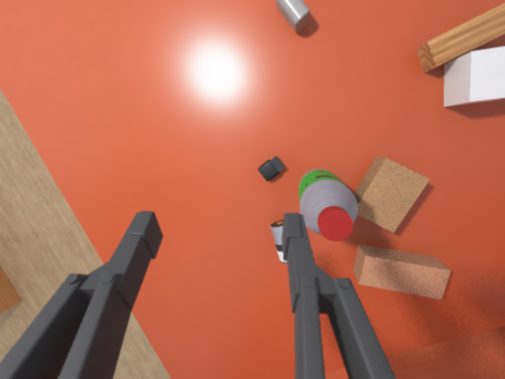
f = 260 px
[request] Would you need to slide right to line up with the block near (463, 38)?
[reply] Yes.
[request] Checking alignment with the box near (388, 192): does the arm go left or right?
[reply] Right.
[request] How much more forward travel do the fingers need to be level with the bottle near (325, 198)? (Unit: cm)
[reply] 9.1 cm.
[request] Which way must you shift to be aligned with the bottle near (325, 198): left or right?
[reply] Right.
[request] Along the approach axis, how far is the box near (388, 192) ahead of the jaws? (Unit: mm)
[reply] 160 mm.
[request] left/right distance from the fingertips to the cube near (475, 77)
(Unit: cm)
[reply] Right 26.7 cm.
